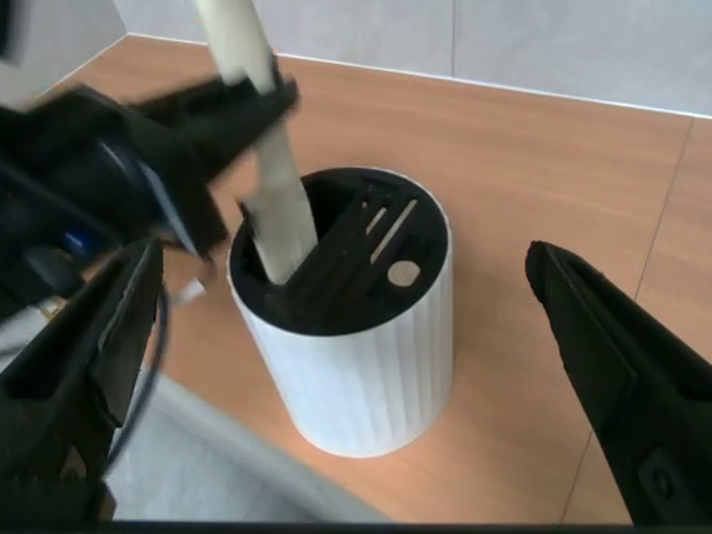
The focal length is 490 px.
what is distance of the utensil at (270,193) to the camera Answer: 28.6 centimeters
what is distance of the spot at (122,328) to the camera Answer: 9.1 centimeters
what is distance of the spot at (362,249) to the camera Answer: 31.8 centimeters
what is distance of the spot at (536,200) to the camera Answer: 59.1 centimeters
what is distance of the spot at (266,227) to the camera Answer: 29.8 centimeters
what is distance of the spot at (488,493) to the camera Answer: 39.2 centimeters
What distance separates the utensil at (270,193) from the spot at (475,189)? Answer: 38.9 centimeters
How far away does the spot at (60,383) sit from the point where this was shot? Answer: 7.2 centimeters
